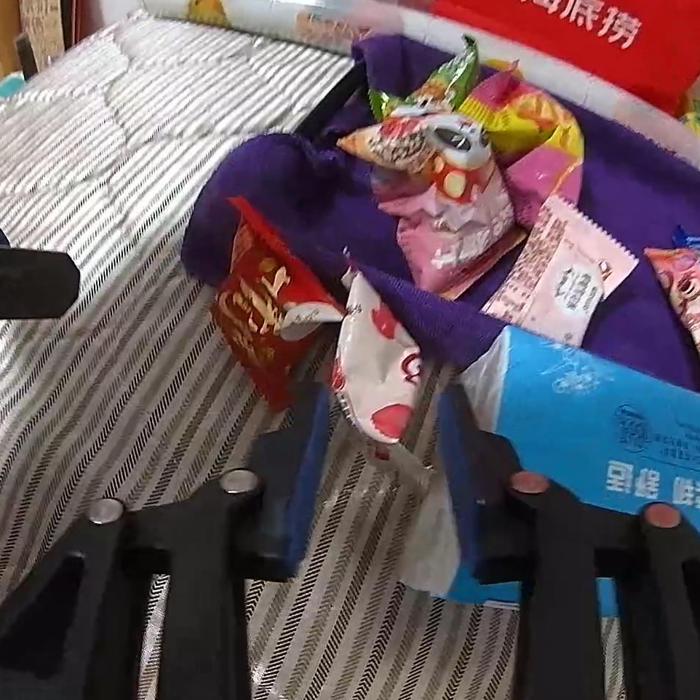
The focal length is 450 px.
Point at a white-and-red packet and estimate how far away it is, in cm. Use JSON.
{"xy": [383, 371], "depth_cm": 12.7}
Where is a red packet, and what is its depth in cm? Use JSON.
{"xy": [266, 313], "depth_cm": 13.8}
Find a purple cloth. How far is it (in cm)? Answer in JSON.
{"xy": [666, 196], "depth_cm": 28.1}
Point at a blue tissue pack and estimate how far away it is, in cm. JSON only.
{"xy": [637, 429], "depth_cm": 11.9}
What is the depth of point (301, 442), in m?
0.090
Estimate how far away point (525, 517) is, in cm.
7.0
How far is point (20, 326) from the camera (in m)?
0.158
